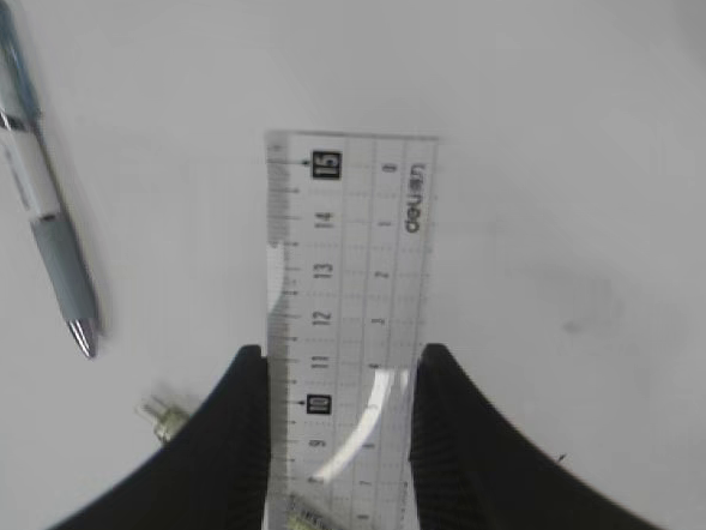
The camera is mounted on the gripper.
**Question:** Along the viewing direction, how far away is the point at (551, 348) (centimeters)? Answer in JSON.
**Answer:** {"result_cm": 22.1}

**Question:** Which is nearest the camera out of the point at (247, 445) and the point at (314, 7)? Answer in JSON.
**Answer:** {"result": "point at (247, 445)"}

**Question:** Give me the depth of the point at (242, 276). (Unit: centimeters) Answer in JSON.
**Answer:** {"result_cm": 22.5}

**Question:** Tell me how far into the scene the point at (356, 277) sits, measured from the camera. (Unit: centimeters) Answer in JSON.
**Answer:** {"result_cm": 10.7}

